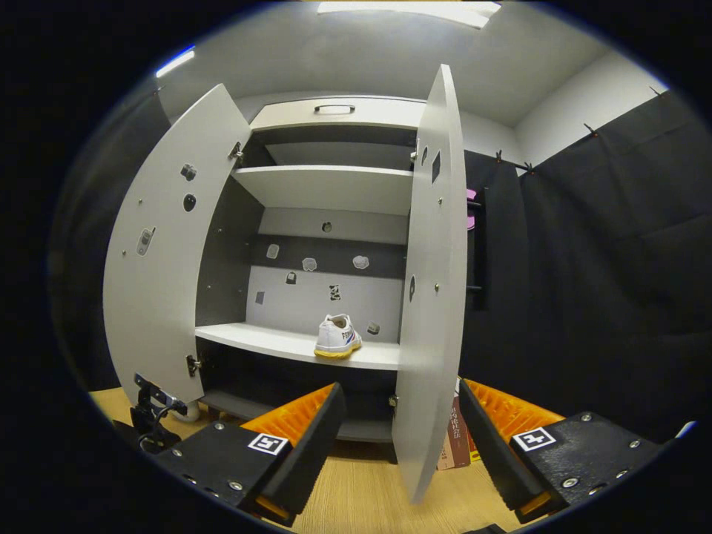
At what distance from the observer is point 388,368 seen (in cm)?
43.4

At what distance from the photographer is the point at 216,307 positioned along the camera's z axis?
22.18 inches

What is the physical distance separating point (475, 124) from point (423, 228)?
215.1 centimetres

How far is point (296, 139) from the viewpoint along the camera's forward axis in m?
0.601

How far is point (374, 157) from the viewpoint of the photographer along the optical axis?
0.675 metres

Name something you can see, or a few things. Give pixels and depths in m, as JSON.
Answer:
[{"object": "shelved shoe", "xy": [337, 337], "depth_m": 0.412}]

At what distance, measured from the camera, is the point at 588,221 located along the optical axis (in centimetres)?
56.4

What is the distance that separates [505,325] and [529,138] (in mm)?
1910

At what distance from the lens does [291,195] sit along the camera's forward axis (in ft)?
2.216

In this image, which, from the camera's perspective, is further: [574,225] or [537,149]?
[537,149]

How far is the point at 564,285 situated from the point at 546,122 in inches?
67.55

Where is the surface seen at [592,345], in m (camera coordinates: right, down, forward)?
(0.790, 0.313, 0.457)

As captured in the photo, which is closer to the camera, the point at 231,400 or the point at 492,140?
the point at 231,400

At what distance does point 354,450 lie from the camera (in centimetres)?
46.1

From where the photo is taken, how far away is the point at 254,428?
3.29 inches

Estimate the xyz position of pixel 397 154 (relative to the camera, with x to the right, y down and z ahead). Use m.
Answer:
(0.113, -0.390, 0.640)

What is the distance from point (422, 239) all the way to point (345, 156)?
53.3cm
